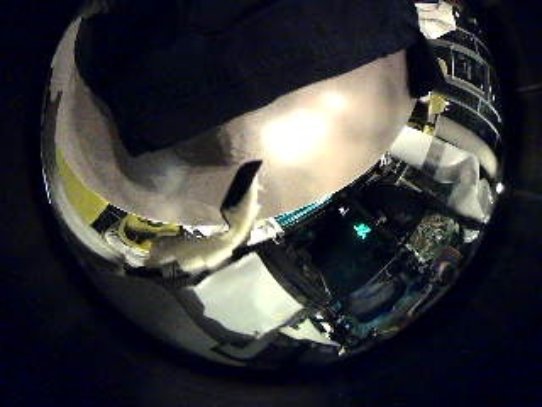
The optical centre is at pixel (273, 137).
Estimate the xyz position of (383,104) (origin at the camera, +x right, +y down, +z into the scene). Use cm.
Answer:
(13.4, -4.0, 12.1)

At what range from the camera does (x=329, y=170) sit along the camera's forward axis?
120mm

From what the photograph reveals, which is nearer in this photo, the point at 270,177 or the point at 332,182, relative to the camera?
the point at 270,177

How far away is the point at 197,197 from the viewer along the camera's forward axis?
0.08 meters

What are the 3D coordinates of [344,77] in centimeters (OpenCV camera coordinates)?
(5.8, -4.9, 8.9)

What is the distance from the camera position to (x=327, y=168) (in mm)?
118

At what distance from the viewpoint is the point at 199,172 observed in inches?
2.99

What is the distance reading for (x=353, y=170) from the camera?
0.14 meters

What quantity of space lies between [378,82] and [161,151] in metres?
0.20

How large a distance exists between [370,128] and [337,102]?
6.6 cm

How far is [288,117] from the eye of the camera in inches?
3.35

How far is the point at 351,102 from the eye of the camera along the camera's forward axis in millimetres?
100

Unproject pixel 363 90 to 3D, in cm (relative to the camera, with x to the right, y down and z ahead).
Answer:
(8.6, -4.4, 10.1)

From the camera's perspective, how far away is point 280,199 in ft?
0.36

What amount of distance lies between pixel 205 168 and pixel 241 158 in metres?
0.03

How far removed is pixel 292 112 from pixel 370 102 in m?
0.09

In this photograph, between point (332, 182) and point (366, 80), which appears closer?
point (366, 80)

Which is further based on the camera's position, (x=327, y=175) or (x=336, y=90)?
(x=327, y=175)

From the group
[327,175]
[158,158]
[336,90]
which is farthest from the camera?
[327,175]

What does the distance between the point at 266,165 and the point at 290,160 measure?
0.75 inches

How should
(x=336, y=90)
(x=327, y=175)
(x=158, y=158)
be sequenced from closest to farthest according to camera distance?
1. (x=158, y=158)
2. (x=336, y=90)
3. (x=327, y=175)

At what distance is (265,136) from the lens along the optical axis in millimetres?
84

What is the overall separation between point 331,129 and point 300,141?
30mm
